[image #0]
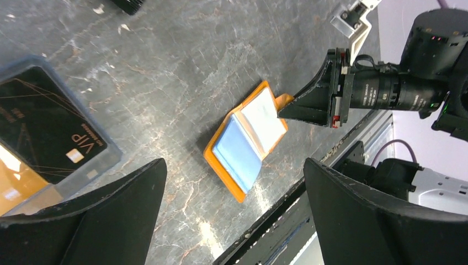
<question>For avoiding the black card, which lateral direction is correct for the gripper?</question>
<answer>right</answer>
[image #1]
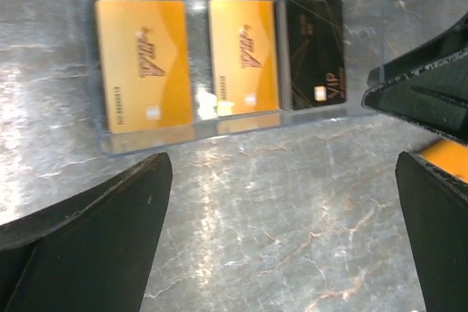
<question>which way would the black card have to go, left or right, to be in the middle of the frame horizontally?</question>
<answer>left</answer>
